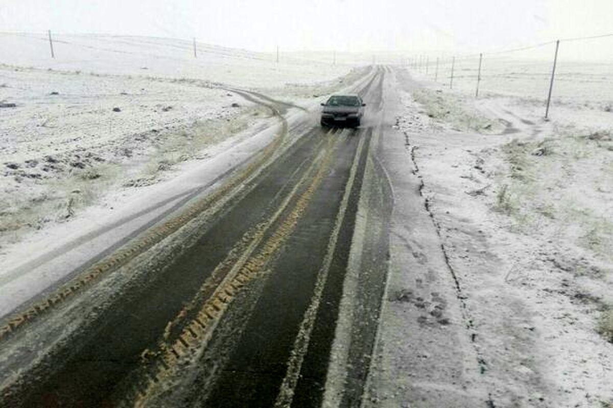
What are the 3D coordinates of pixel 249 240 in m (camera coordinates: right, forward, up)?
(-0.98, 7.79, -0.63)

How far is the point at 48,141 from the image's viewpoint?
57.9 feet

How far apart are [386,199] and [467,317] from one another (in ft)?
15.9

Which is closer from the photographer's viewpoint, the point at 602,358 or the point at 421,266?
the point at 602,358

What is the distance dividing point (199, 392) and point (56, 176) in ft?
34.2

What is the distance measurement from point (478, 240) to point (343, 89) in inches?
1507

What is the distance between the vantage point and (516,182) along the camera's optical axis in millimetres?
12672

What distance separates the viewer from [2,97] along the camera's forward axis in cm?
3033

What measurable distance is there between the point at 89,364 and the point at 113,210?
551 cm

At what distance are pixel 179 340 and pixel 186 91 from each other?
1487 inches

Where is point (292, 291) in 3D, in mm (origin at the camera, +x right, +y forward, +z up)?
(-180, 6074, -1169)

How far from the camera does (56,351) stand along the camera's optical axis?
482 centimetres

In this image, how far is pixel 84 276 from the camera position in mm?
6527

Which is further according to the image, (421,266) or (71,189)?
(71,189)

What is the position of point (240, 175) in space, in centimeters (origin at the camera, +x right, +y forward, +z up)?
(-178, 1229, 77)

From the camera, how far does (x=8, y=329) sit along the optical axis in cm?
520

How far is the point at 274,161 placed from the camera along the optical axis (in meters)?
13.9

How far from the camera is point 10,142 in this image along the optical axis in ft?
57.4

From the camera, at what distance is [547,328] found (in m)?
5.38

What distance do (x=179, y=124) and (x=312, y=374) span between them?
62.1 ft

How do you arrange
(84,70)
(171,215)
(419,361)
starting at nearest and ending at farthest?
(419,361) → (171,215) → (84,70)

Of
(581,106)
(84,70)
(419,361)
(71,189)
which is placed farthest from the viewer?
(84,70)

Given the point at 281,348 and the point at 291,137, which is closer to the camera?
the point at 281,348
